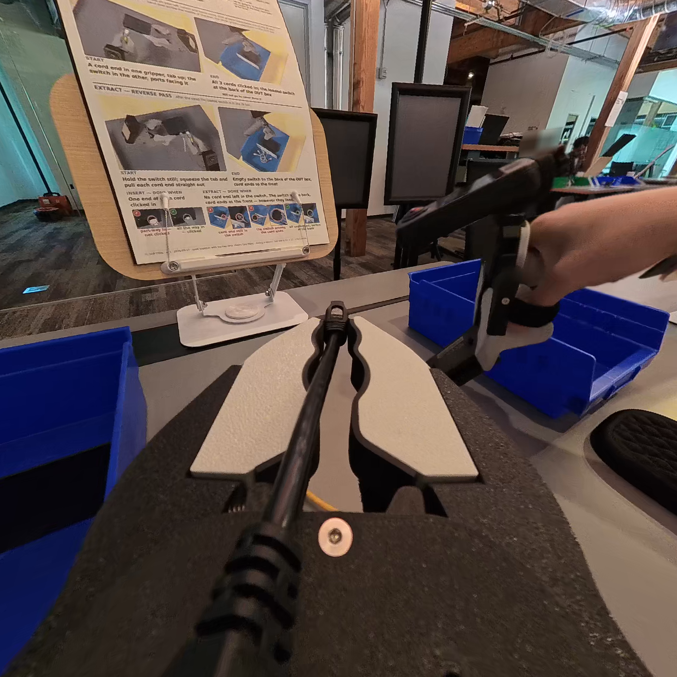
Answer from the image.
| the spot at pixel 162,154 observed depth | 37 centimeters |
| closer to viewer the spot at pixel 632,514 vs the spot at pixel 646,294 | the spot at pixel 632,514 |
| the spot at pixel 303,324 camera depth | 12 centimeters |
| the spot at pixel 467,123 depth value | 202 centimeters |
